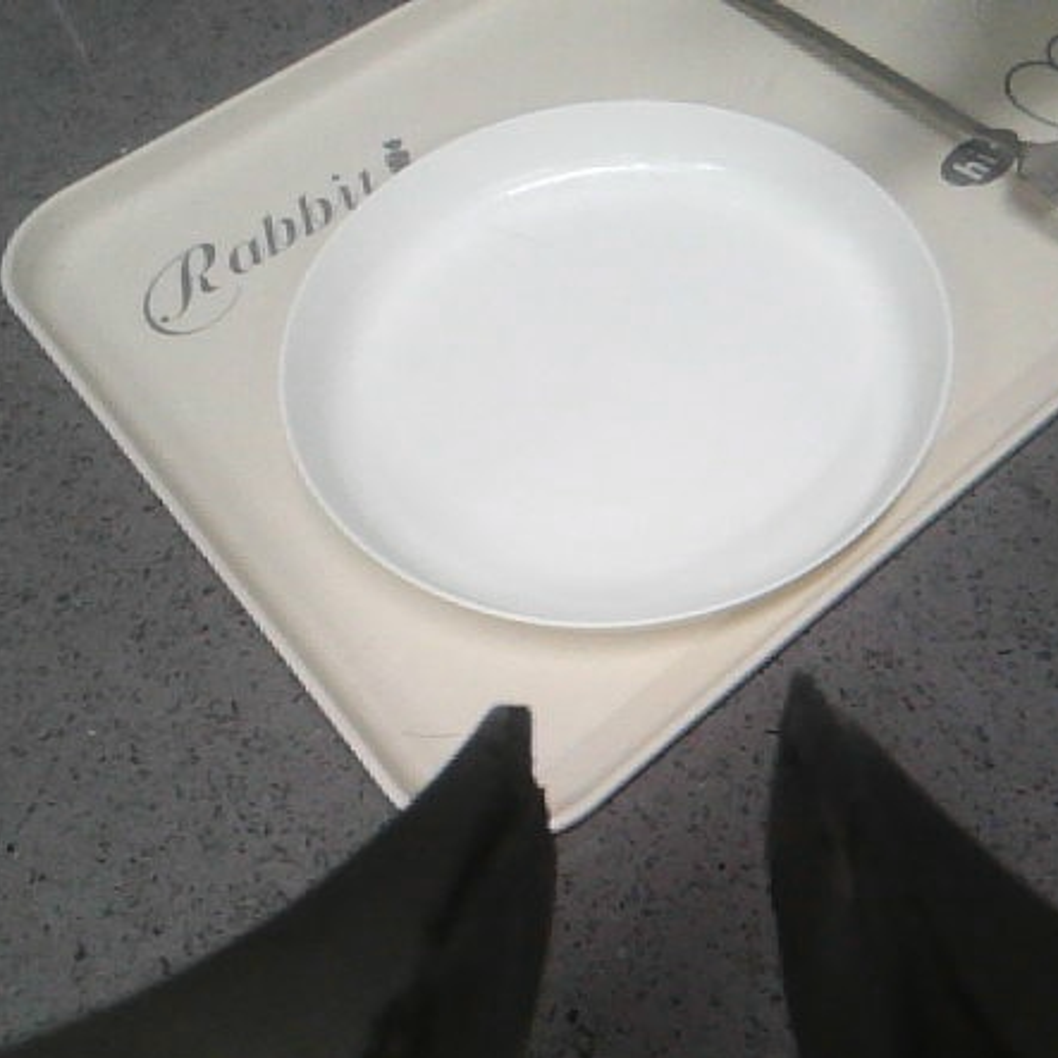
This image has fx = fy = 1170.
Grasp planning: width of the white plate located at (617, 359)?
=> 18 centimetres wide.
